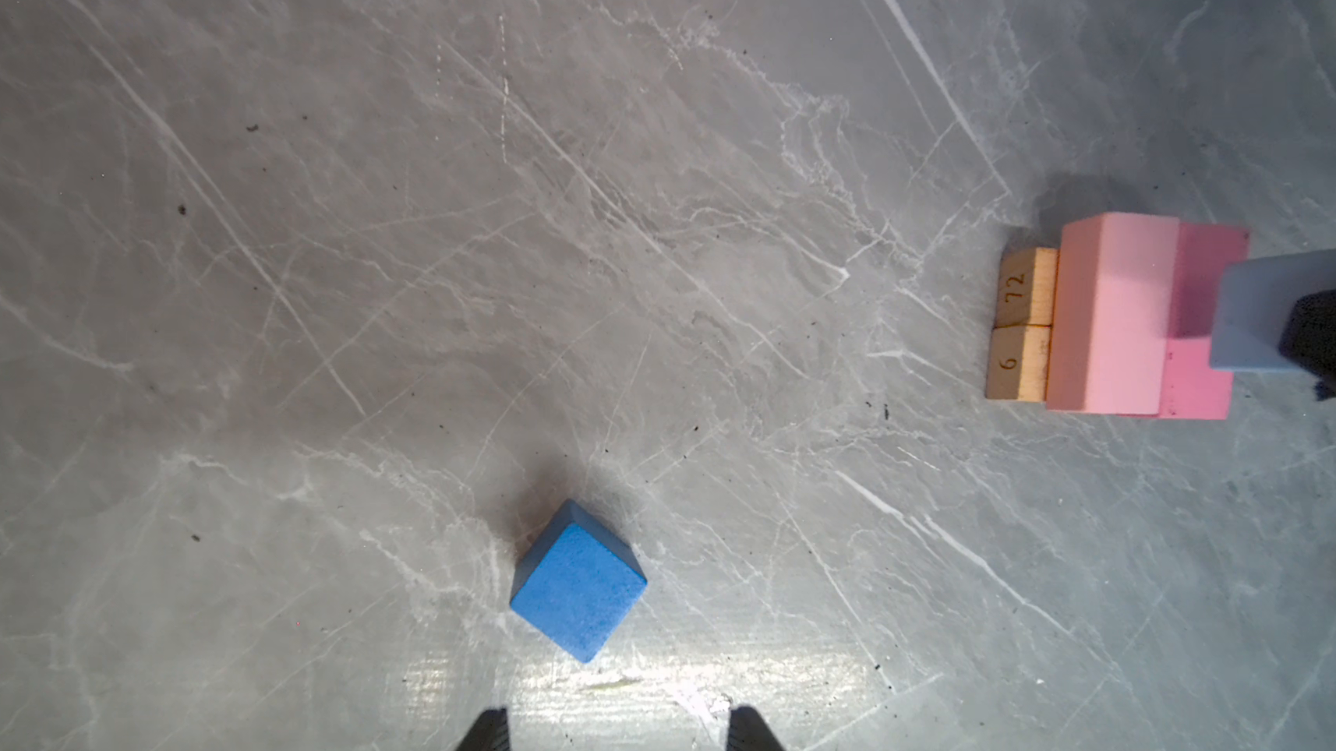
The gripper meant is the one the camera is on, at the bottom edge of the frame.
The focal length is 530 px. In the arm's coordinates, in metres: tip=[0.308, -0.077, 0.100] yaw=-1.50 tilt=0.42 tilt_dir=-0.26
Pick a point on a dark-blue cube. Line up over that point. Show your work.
Dark-blue cube: at (578, 577)
Going straight down, the gripper lands at: (584, 612)
Gap right in the picture ≈ -0.001 m
Gap up in the picture ≈ 0.010 m
Picture right, in the arm's axes = (cos(yaw), sin(yaw)) = (cos(-1.50), sin(-1.50)) = (0.071, -0.997)
Picture up, in the arm's axes = (-sin(yaw), cos(yaw)) = (0.997, 0.071)
Move = gap right * picture right + gap up * picture up = -0.001 * (0.071, -0.997) + 0.010 * (0.997, 0.071) = (0.010, 0.002) m
New position = tip + move = (0.308, -0.077) + (0.010, 0.002) = (0.318, -0.075) m
Distance to move = sqrt(0.010^2 + 0.002^2) = 0.010 m
Lined up before moving (within 0.02 m)? 0.010 < 0.02, so yes
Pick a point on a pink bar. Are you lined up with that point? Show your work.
Pink bar: at (1118, 249)
Going straight down, the gripper lands at: (584, 612)
Gap right in the picture ≈ 0.173 m
Gap up in the picture ≈ 0.103 m
Picture right, in the arm's axes = (cos(yaw), sin(yaw)) = (cos(-1.50), sin(-1.50)) = (0.071, -0.997)
Picture up, in the arm's axes = (-sin(yaw), cos(yaw)) = (0.997, 0.071)
Move = gap right * picture right + gap up * picture up = 0.173 * (0.071, -0.997) + 0.103 * (0.997, 0.071) = (0.115, -0.165) m
New position = tip + move = (0.308, -0.077) + (0.115, -0.165) = (0.423, -0.242) m
Distance to move = sqrt(0.115^2 + (-0.165)^2) = 0.201 m
Lined up (within 0.02 m)? 0.201 >= 0.02, so no
